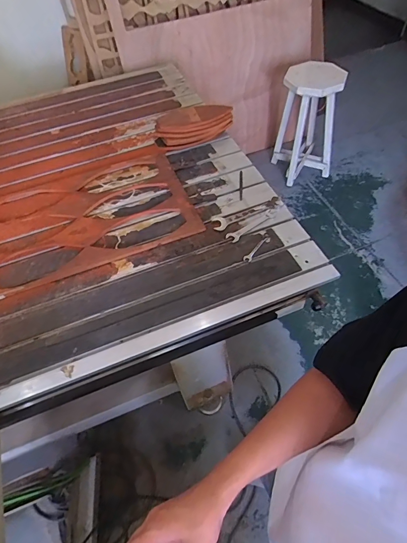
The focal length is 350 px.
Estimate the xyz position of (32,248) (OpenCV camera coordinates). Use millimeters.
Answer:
(-547, -73, 1120)

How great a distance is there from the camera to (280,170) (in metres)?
2.566

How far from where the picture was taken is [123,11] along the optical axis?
195.4 centimetres

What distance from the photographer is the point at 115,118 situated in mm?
1553

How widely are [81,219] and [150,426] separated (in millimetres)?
909

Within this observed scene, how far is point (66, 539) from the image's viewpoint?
4.135 ft

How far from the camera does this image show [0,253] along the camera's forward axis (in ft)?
3.635

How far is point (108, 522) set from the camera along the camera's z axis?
50.84 inches

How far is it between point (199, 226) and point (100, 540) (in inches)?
46.04

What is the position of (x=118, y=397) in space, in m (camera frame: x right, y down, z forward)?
(-0.311, 0.458, 1.276)

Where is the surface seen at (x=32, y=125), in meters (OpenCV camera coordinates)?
(-0.760, -0.648, 1.555)

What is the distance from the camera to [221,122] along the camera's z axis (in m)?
1.344

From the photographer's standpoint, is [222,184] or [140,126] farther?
[140,126]

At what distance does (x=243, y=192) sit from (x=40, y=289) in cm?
72.5

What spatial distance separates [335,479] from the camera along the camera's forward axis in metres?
0.349

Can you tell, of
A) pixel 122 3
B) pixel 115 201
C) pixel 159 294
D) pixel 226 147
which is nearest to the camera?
pixel 159 294

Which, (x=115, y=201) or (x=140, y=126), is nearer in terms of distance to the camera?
(x=115, y=201)

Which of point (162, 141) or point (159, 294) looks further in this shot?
point (162, 141)

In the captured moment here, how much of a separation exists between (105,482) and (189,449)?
344mm

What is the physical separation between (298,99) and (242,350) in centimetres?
145.2

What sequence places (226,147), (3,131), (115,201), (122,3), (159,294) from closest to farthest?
(159,294) < (115,201) < (226,147) < (3,131) < (122,3)

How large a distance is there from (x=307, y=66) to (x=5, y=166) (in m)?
1.626

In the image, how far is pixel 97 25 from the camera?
6.285 feet
